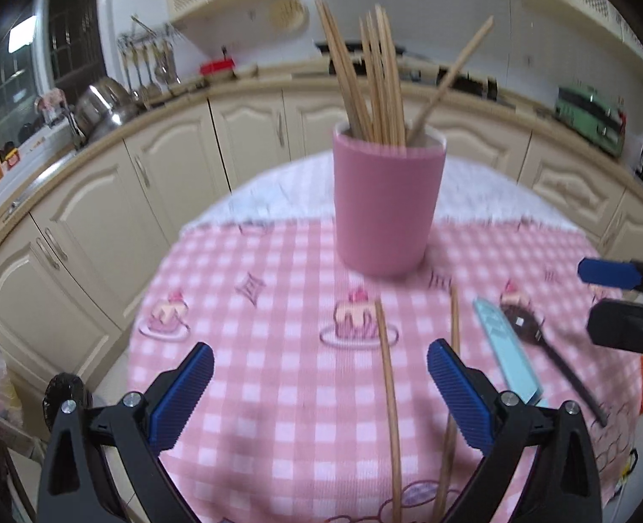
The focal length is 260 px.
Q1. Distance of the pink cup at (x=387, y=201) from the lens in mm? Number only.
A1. 160

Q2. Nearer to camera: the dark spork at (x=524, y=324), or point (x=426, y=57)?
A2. dark spork at (x=524, y=324)

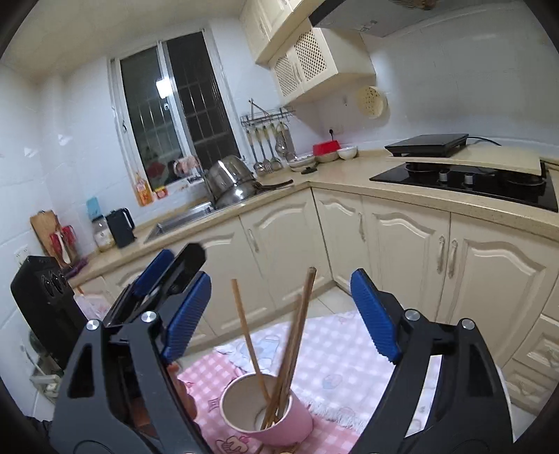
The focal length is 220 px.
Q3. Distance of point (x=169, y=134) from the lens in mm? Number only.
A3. 1437

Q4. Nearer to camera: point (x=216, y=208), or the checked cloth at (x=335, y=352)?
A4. checked cloth at (x=335, y=352)

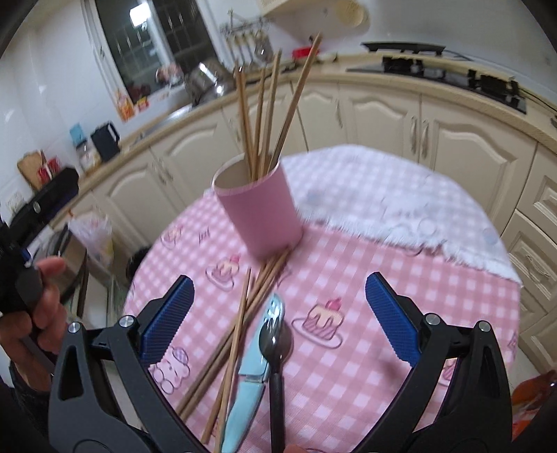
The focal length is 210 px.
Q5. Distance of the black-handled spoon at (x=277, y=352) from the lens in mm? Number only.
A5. 170

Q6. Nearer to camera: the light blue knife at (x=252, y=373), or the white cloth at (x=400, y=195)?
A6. light blue knife

